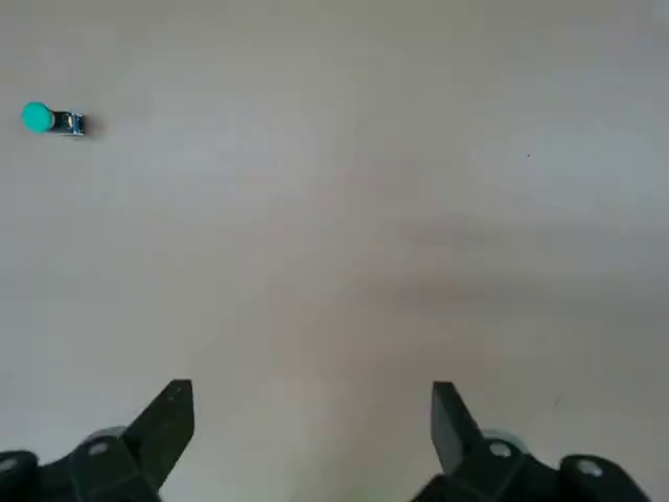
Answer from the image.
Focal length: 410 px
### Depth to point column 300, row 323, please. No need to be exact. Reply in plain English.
The distance from the camera to point column 300, row 323 is 65 centimetres.

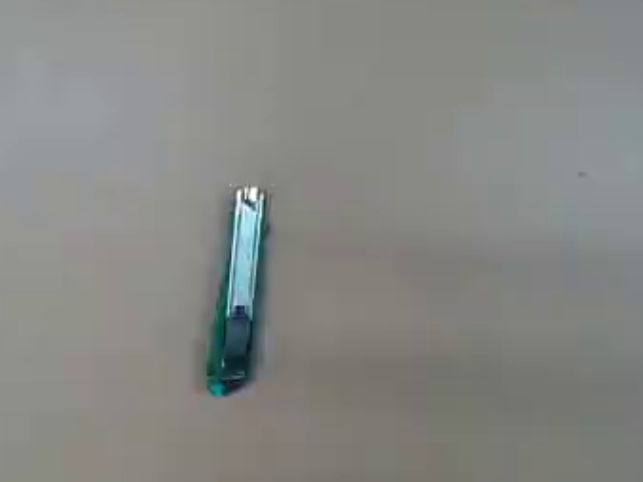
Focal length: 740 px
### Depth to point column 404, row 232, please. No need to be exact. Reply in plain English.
The distance from the camera to point column 404, row 232 is 61 centimetres.

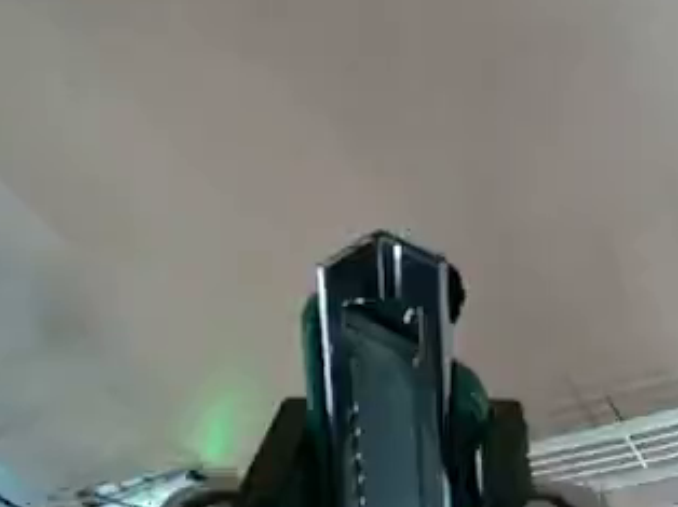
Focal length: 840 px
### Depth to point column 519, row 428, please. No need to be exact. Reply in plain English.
The distance from the camera to point column 519, row 428 is 14 centimetres.

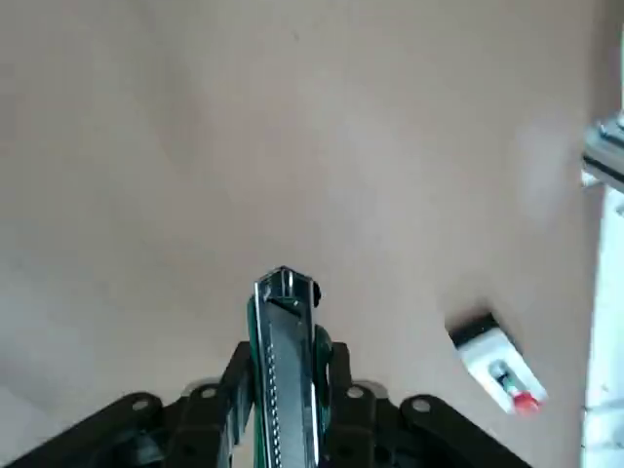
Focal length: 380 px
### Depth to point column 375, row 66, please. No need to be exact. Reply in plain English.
The distance from the camera to point column 375, row 66 is 36 centimetres.

